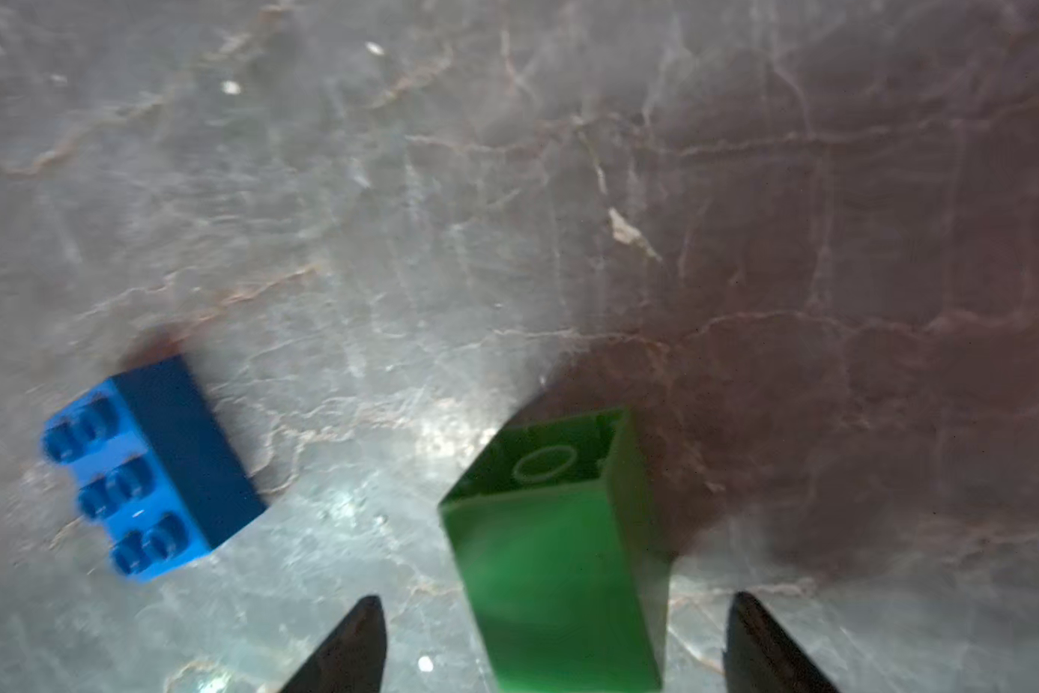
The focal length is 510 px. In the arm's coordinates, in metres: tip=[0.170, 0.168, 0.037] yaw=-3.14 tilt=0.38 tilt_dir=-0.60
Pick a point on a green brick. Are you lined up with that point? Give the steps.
Green brick: pixel (560, 557)
Spot straight below the gripper: (543, 628)
Gap right in the image ≈ 0.004 m
Gap up in the image ≈ 0.018 m
Image right, in the arm's axes = (cos(yaw), sin(yaw)) = (cos(-3.14), sin(-3.14)) = (-1.000, -0.002)
Image up, in the arm's axes = (-sin(yaw), cos(yaw)) = (0.002, -1.000)
Move = gap right × image right + gap up × image up = 0.004 × (-1.000, -0.002) + 0.018 × (0.002, -1.000) = (-0.004, -0.018) m
Target = tip + move = (0.170, 0.168) + (-0.004, -0.018) = (0.166, 0.150) m
Length of the move = √((-0.004)² + (-0.018)²) = 0.018 m
Lined up (within 0.02 m)? 0.018 < 0.02, so yes
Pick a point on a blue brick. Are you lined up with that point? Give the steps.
Blue brick: pixel (135, 438)
Spot straight below the gripper: (543, 628)
Gap right in the image ≈ -0.108 m
Gap up in the image ≈ 0.018 m
Image right, in the arm's axes = (cos(yaw), sin(yaw)) = (cos(-3.14), sin(-3.14)) = (-1.000, -0.002)
Image up, in the arm's axes = (-sin(yaw), cos(yaw)) = (0.002, -1.000)
Move = gap right × image right + gap up × image up = -0.108 × (-1.000, -0.002) + 0.018 × (0.002, -1.000) = (0.108, -0.018) m
Target = tip + move = (0.170, 0.168) + (0.108, -0.018) = (0.278, 0.150) m
Length of the move = √(0.108² + (-0.018)²) = 0.109 m
Lined up (within 0.02 m)? 0.109 ≥ 0.02, so no
